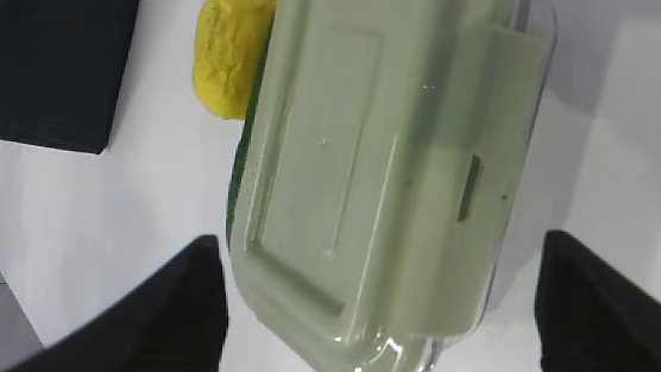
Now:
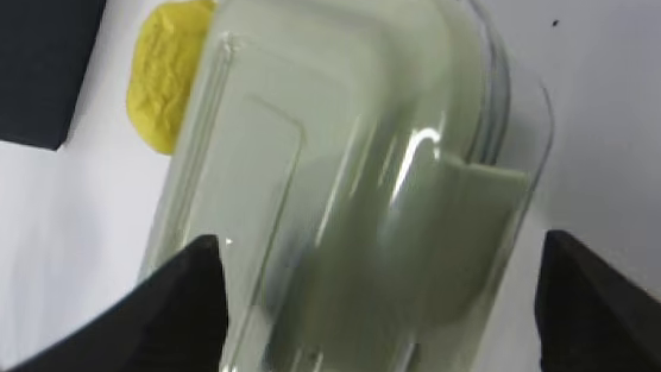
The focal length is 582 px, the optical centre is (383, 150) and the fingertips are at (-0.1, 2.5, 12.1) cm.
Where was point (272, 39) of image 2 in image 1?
out of view
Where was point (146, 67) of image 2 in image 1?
[210, 44]
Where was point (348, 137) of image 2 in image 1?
[419, 34]
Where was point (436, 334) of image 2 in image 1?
[492, 155]
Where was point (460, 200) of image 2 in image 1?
[503, 55]
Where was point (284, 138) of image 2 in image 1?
[365, 49]
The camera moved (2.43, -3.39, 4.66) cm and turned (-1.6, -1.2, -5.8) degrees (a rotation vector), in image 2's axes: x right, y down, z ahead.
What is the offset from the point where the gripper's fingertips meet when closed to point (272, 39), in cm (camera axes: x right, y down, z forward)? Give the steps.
In image 1: out of view, so can't triangulate
Depth by eye ≈ 13.4 cm
Right of the camera = (x - centre x) × depth / focal length = (272 - 383) × 13.4 / 582 = -2.6 cm
Down from the camera = (y - centre y) × depth / focal length = (39 - 150) × 13.4 / 582 = -2.6 cm
Offset = (right, down, depth) - fingertips = (-2.6, -2.6, 13.4) - (-0.1, 2.5, 12.1) = (-2.5, -5.1, 1.3) cm
Would the fingertips close on that exact spot? no
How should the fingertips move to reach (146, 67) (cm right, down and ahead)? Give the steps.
In image 1: (210, 44)
Lens distortion: small
Without the rotation = (210, 44) rotated by (1.6, 1.2, 5.8) degrees = (235, 11)
Shift in x = 235 - 146 = 89 px
Pixels from centre = 235 - 383 = -148 px
Depth = (focal length × move right - pixels from centre × move ahead) / shift = (582 × 2.43 - (-148) × 4.66) / 89 = (1414.26 - (-689.68)) / 89 = 2103.94 / 89 = 23.6 cm
Right of the camera = (x - centre x) × depth / focal length = (146 - 383) × 23.6 / 582 = -9.6 cm
Down from the camera = (y - centre y) × depth / focal length = (67 - 150) × 23.6 / 582 = -3.4 cm
Offset = (right, down, depth) - fingertips = (-9.6, -3.4, 23.6) - (-0.1, 2.5, 12.1) = (-9.5, -5.9, 11.5) cm
Would the fingertips close on that exact spot? no
